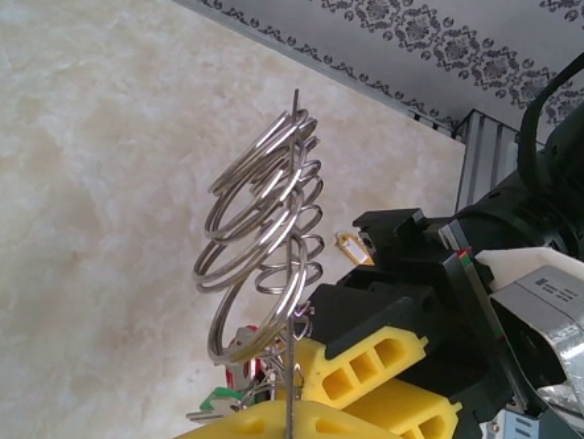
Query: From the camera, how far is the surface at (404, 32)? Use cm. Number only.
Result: 71.2
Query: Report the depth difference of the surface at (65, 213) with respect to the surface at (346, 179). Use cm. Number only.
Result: -13.4
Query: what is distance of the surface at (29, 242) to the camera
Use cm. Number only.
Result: 46.6
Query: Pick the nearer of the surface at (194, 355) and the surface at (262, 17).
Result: surface at (194, 355)
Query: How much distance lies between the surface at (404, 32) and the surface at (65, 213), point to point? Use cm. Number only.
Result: 49.6
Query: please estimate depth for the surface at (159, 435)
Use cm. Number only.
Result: 41.8
